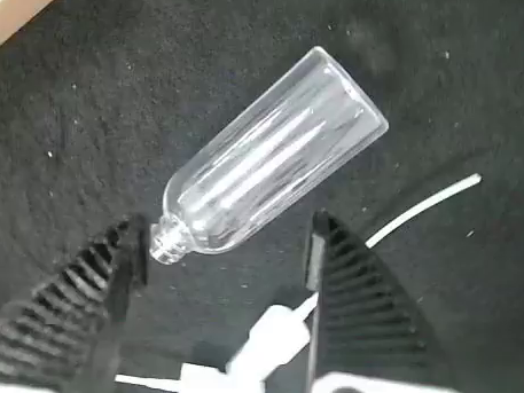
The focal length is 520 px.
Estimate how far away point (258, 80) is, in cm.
22.2
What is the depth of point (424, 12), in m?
0.203
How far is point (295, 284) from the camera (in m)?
0.252
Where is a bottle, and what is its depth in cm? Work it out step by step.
Location: (312, 122)
Edges: (221, 131), (287, 207)
Apparent size = √((287 − 221)² + (207 − 131)²) = 101 px
Physical size ≈ 4.5 cm
Depth = focal length × physical size ÷ apparent size = 520 × 4.5 ÷ 101 = 23.2 cm
